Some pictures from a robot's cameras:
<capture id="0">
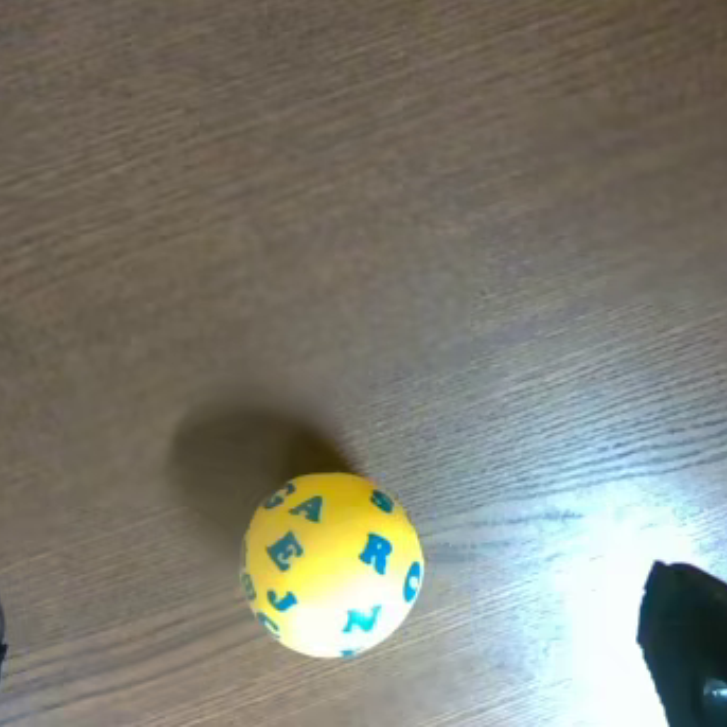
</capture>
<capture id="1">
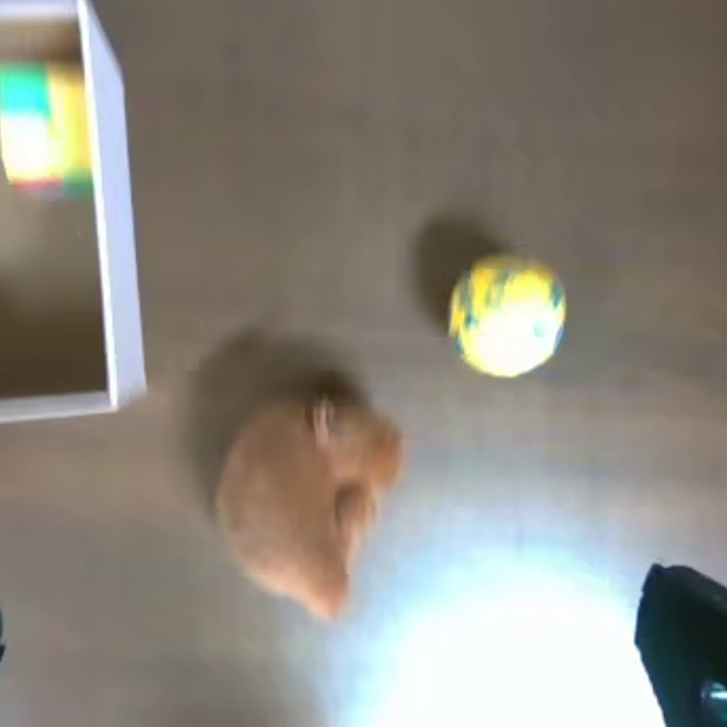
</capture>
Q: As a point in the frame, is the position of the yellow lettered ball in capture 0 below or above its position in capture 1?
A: Below
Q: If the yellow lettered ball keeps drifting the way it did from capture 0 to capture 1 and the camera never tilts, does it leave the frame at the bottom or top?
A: Top
